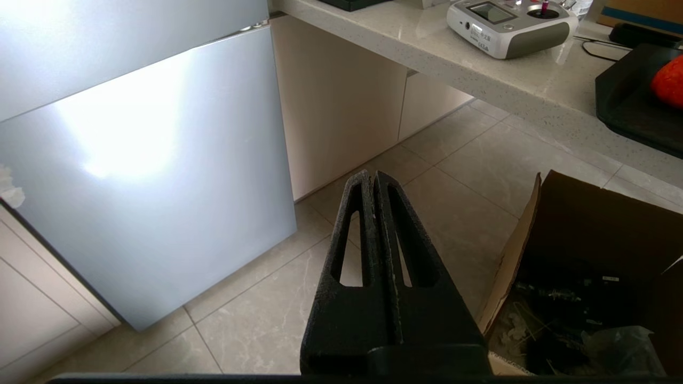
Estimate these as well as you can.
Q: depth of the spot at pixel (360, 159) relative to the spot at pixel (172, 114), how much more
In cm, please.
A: 74.4
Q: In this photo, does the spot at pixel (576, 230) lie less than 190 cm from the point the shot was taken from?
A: yes
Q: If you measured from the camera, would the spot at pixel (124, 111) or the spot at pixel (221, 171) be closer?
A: spot at pixel (124, 111)
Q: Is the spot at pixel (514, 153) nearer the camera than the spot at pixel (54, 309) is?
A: no
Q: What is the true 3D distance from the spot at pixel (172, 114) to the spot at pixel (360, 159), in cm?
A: 87.1
